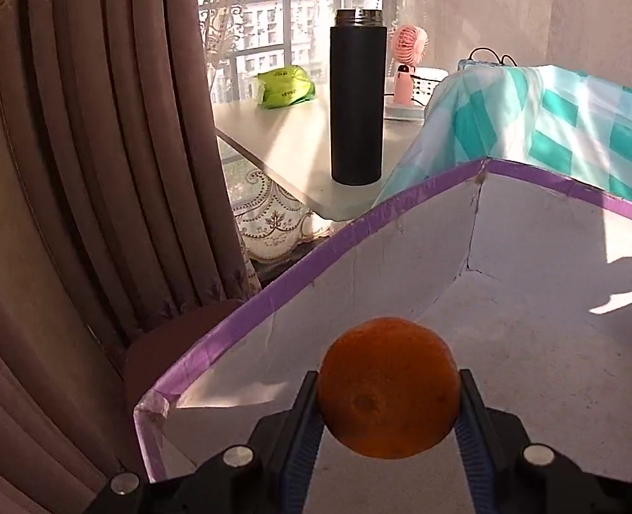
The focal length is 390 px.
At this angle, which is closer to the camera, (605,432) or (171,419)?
(171,419)

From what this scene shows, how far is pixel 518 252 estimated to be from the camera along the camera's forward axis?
12.21 inches

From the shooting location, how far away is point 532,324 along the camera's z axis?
290mm

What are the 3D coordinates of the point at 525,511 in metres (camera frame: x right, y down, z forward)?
(0.037, 0.047, 0.053)

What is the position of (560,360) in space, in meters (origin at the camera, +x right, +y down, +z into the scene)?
(0.189, 0.080, 0.257)

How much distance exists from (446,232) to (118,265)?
62.9cm

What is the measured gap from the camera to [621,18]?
26.19 inches

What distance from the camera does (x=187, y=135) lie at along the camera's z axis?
0.665 m

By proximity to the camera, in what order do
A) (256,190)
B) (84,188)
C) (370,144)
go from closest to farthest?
1. (370,144)
2. (84,188)
3. (256,190)

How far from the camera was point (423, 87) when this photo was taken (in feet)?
2.559

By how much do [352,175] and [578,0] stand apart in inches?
33.50

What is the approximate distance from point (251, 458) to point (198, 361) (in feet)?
0.321

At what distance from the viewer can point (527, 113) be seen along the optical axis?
14.51 inches

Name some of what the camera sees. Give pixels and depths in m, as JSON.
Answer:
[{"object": "black flask", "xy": [357, 105], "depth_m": 0.433}, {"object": "pink fan", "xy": [411, 51], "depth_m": 0.729}, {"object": "purple-rimmed cardboard box", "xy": [328, 255], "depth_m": 0.217}]

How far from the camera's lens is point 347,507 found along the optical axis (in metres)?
0.200

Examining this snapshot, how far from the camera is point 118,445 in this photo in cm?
49.9

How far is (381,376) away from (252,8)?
1.206 m

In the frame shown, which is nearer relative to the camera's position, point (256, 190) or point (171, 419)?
point (171, 419)
